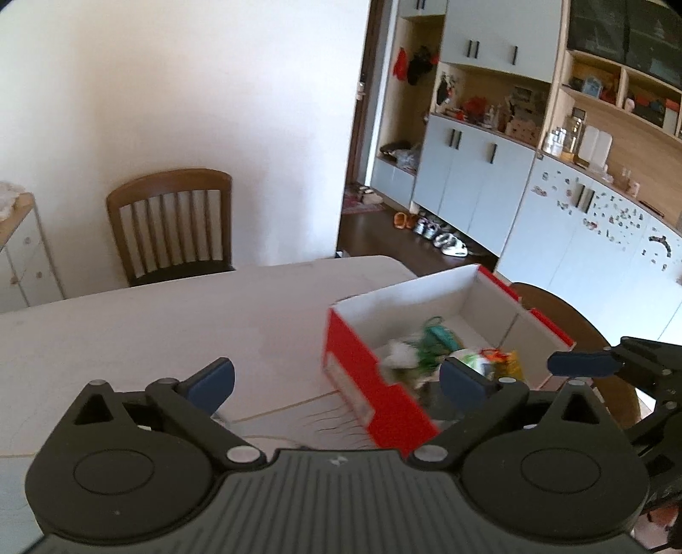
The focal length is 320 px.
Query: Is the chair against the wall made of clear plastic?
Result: No, the chair against the wall is brown and appears to be made of wood.
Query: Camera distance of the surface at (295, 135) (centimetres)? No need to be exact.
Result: 114
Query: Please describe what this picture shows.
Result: The picture shows a pale table holding an open box of assorted items, with a wooden chair behind it, white cabinets in the background, and black gripper parts in the foreground.
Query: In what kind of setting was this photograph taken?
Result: A room inside a home.
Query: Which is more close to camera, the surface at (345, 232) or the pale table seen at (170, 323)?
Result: pale table seen at (170, 323)
